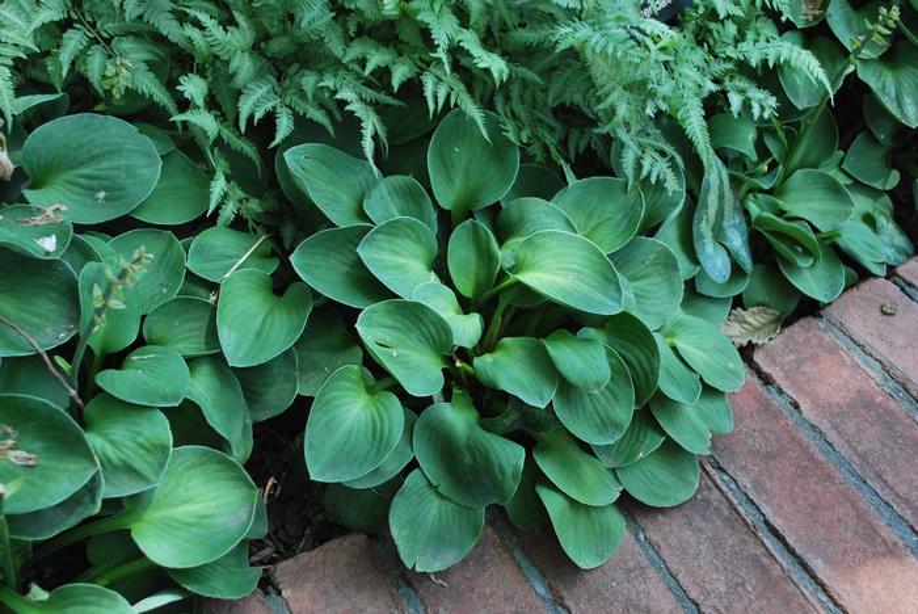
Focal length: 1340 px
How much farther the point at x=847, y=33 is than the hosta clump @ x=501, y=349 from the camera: 19.7cm.
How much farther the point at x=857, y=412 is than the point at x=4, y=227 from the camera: 14.7cm.
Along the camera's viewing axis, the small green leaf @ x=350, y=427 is 94.6cm out.
